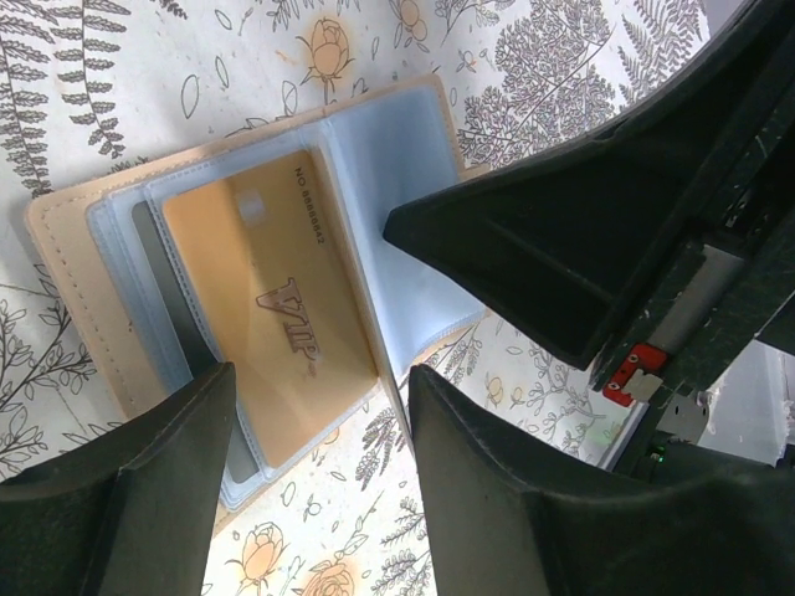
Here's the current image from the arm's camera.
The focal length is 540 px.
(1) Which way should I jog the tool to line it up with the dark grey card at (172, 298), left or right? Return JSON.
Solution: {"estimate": "left"}
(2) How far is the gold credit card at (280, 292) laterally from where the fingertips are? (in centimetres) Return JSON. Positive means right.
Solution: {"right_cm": -1.4}
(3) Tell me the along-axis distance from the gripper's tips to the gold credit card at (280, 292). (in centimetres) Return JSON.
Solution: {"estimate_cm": 3.3}
